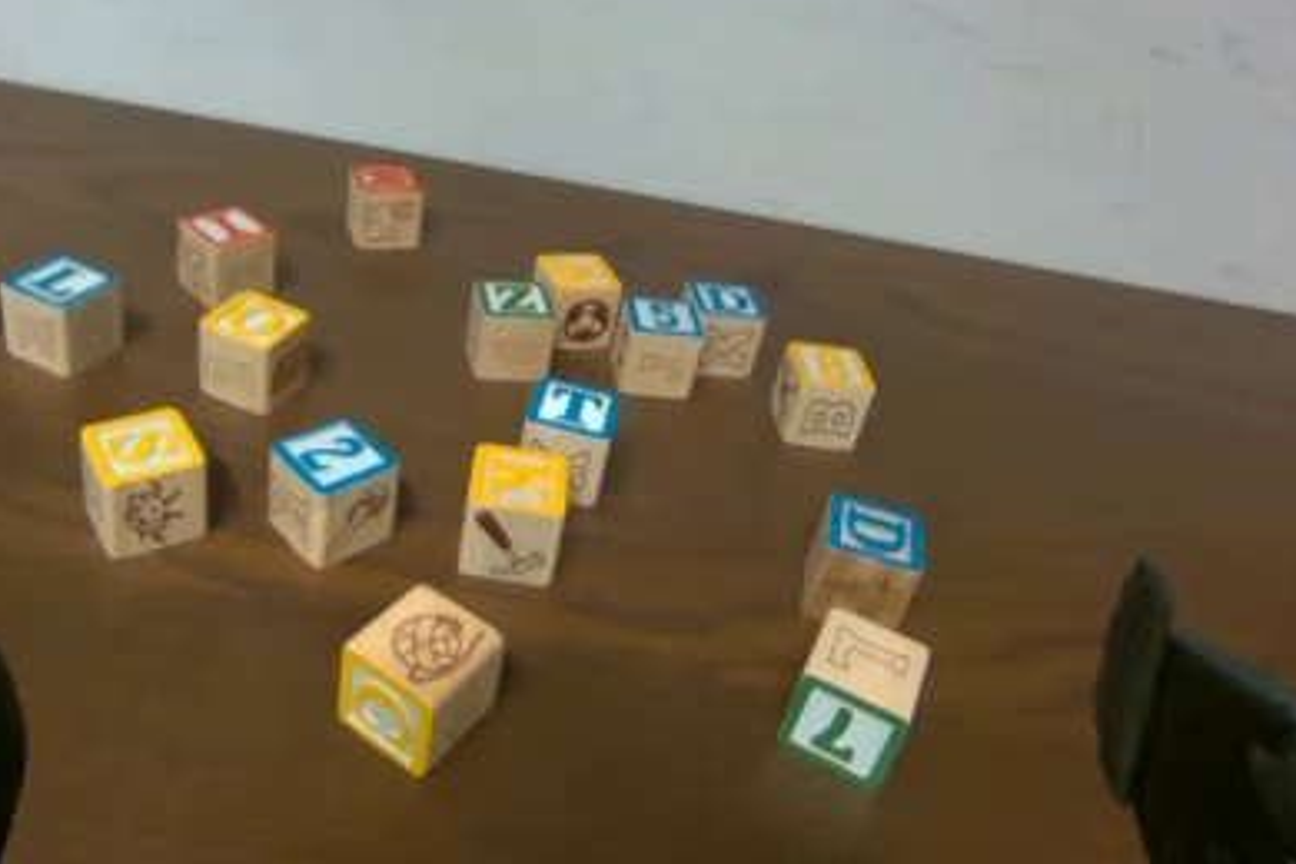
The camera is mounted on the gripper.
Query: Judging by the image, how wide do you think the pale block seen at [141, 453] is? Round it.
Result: 4 cm
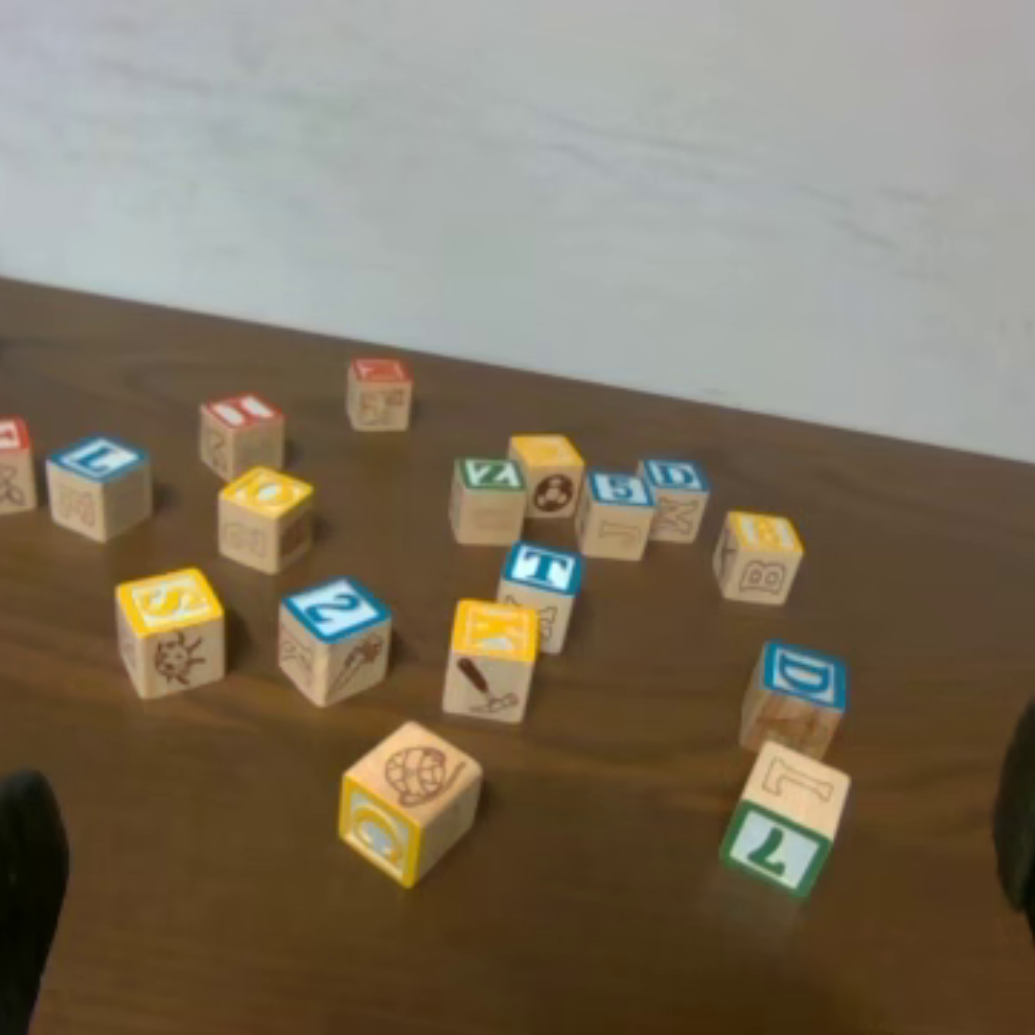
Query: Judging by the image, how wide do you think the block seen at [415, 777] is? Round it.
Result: 4 cm
